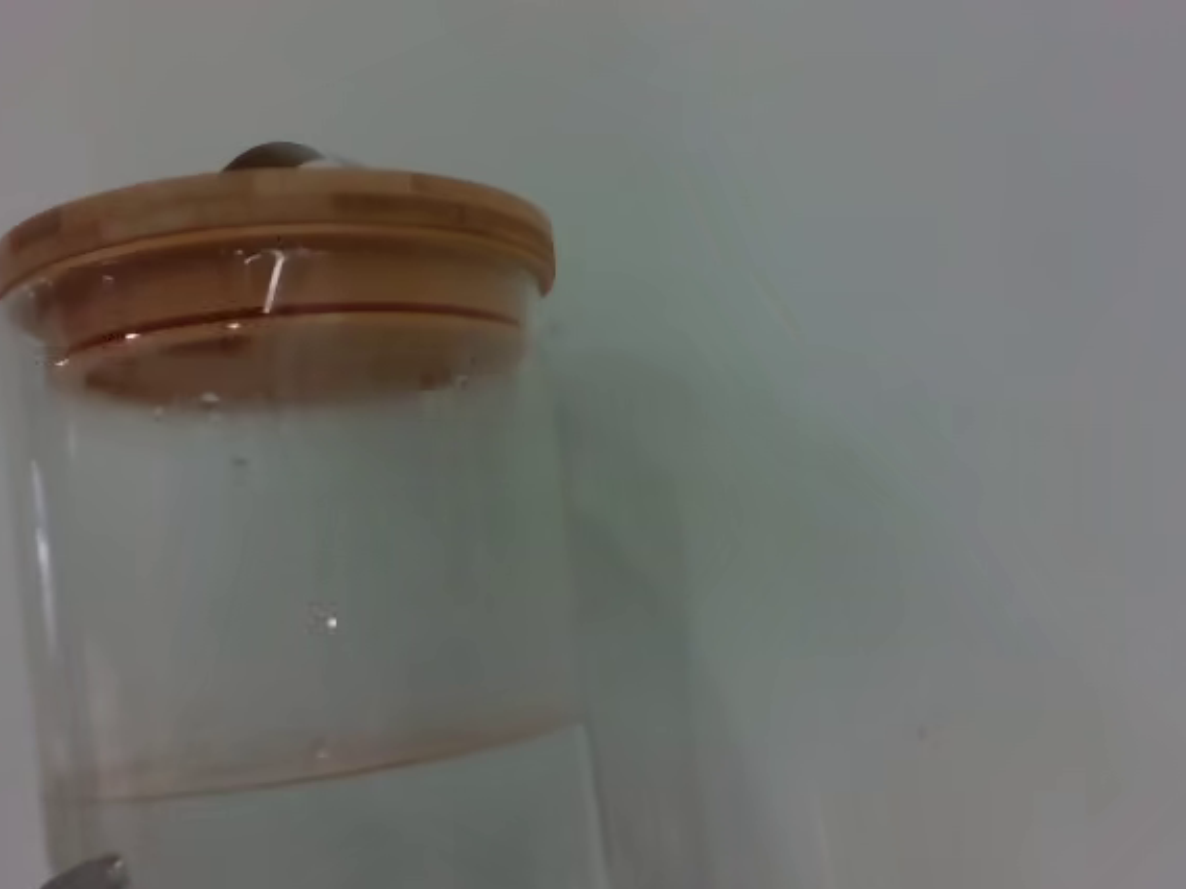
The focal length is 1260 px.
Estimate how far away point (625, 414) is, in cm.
42.7
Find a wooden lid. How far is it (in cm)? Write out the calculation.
Pixel: (270, 203)
Opposite edges: (6, 234), (549, 227)
Apparent size = √((549 − 6)² + (234 − 227)²) = 543 px
Actual size ≈ 13.6 cm
Depth = focal length × actual size / apparent size = 1260 × 13.6 / 543 = 31.6 cm
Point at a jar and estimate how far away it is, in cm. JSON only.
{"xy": [278, 418], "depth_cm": 30.2}
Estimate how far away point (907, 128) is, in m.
0.39
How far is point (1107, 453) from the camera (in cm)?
36.2
